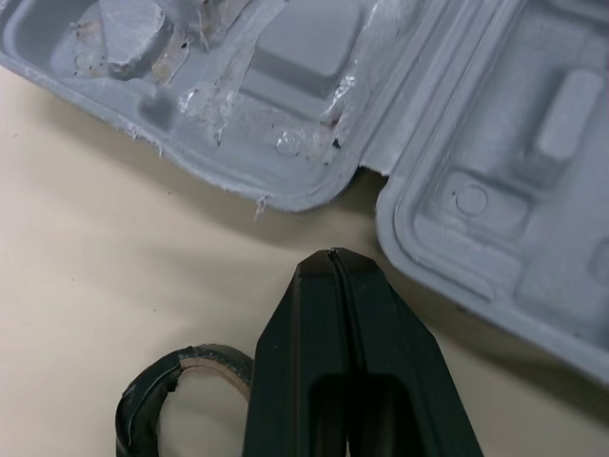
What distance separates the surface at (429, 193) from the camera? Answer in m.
0.092 m

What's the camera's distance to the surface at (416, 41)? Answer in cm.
9.1 cm

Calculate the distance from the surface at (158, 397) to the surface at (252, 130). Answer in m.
0.080 m

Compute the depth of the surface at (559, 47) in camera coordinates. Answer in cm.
9.8 cm

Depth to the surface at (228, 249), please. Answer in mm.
114 mm

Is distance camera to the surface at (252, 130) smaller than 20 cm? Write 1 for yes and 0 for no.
1

